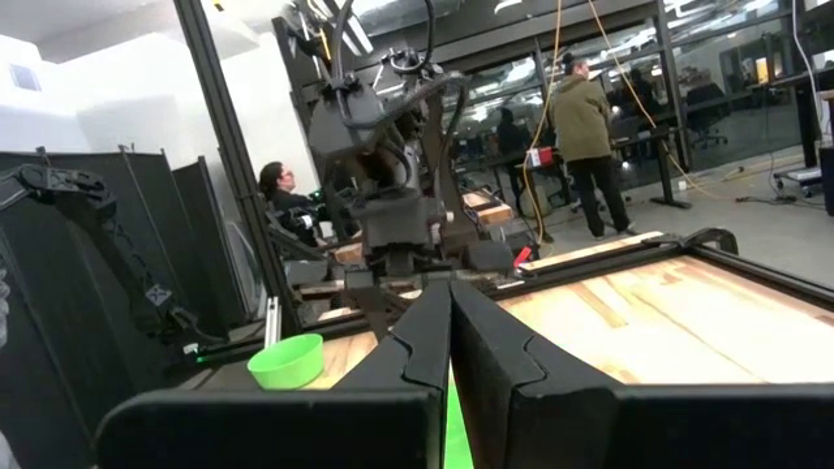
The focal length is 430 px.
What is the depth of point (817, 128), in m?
3.16
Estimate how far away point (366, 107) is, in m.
0.32
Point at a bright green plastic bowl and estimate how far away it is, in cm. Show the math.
Pixel: (288, 364)
Endpoints: (253, 376), (322, 353)
Size in pixels = √((322 - 253)² + (376 - 353)²) = 73 px
Actual size ≈ 10.2 cm
Depth = focal length · actual size / size in pixels = 430 · 10.2 / 73 = 60.1 cm
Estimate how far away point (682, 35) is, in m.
3.54
